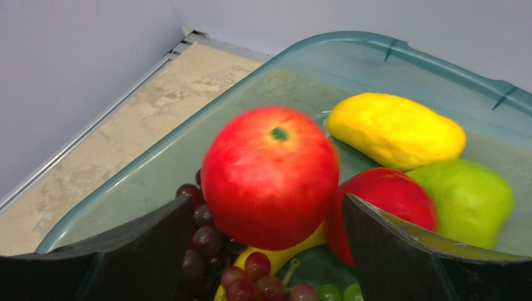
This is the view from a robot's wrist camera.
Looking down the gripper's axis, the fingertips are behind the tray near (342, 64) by 174 mm.
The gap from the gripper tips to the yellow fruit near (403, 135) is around 144 mm.
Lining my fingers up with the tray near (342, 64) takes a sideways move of 76 mm to the right.
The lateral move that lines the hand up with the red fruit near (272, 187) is 3 mm to the right.
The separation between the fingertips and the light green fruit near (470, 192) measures 145 mm.
